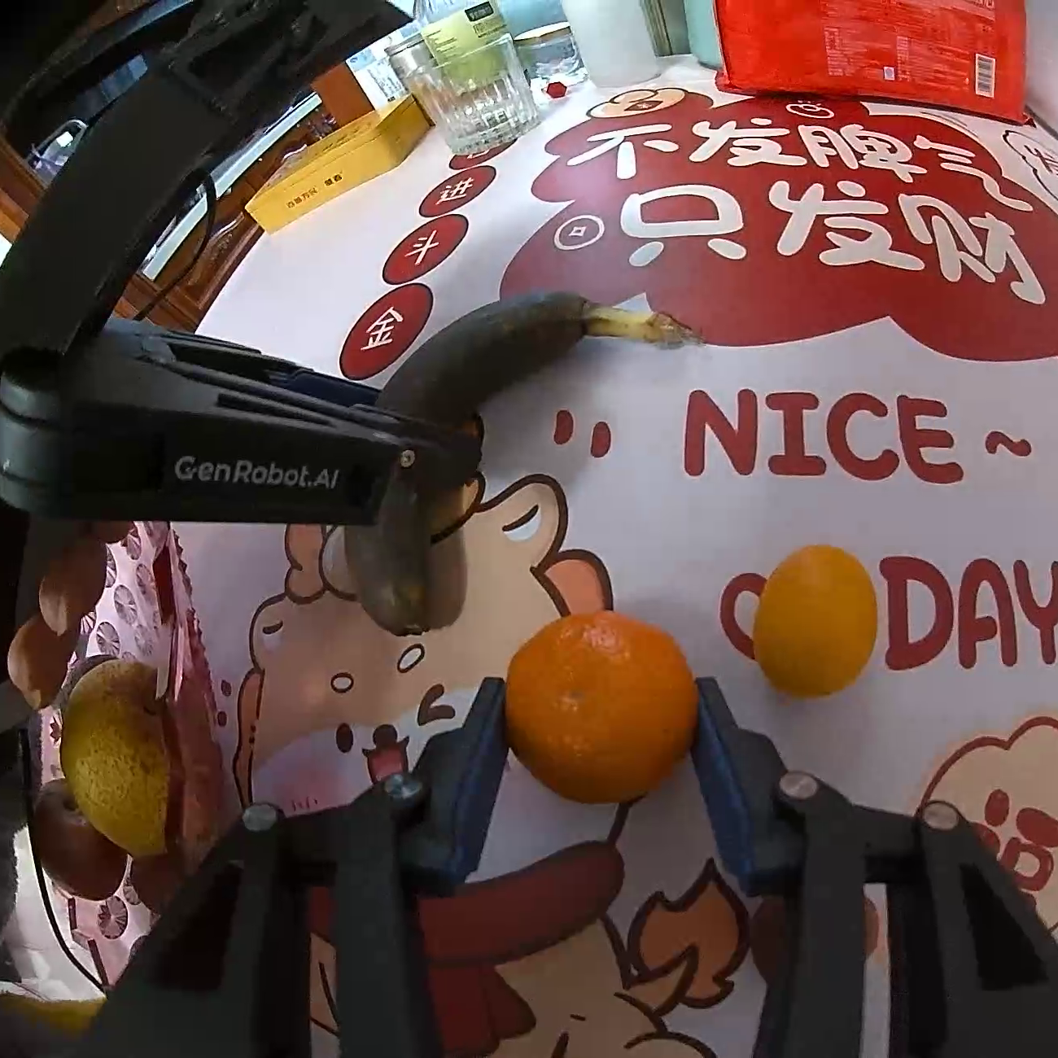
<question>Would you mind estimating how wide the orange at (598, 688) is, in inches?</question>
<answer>It's about 1.6 inches across.</answer>
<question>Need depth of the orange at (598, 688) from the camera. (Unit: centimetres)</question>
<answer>Approximately 9.7 centimetres.</answer>
